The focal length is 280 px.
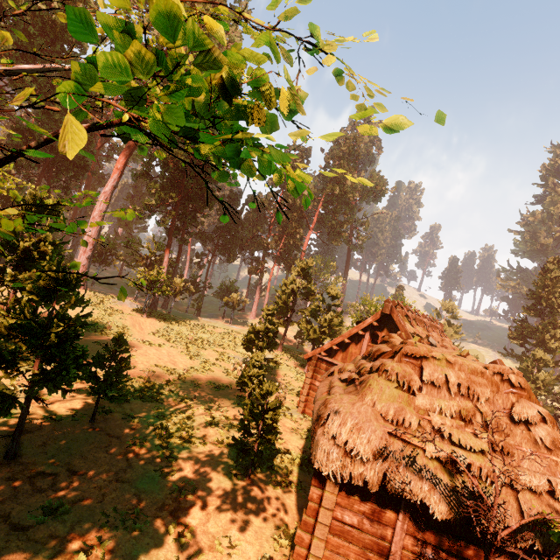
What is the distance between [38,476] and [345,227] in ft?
180

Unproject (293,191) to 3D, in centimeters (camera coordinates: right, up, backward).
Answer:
(15, 101, -319)

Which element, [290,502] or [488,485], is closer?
[488,485]

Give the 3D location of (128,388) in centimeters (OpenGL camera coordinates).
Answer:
(-817, -586, -1507)

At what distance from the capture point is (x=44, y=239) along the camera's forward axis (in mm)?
13625

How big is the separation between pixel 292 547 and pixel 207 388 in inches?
447

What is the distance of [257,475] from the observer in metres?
10.9

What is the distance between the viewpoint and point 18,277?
1281 cm

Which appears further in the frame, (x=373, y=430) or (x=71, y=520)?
(x=71, y=520)

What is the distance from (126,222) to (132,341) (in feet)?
150

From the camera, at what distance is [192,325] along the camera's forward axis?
3219 cm

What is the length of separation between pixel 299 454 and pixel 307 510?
252 inches

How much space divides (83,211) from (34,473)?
48.0m

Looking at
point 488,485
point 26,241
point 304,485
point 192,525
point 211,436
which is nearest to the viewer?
point 488,485

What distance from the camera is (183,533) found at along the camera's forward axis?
780 centimetres

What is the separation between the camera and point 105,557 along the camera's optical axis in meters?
6.67

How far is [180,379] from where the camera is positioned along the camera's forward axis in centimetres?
1838

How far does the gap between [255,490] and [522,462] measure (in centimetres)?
811

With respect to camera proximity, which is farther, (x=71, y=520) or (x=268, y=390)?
(x=268, y=390)

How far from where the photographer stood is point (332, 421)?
7.04m

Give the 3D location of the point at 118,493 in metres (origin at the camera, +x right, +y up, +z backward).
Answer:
(-4.95, -6.53, -8.58)

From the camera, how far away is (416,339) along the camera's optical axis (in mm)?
8688

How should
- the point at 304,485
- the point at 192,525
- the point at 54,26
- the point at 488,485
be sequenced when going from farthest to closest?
the point at 54,26, the point at 304,485, the point at 192,525, the point at 488,485
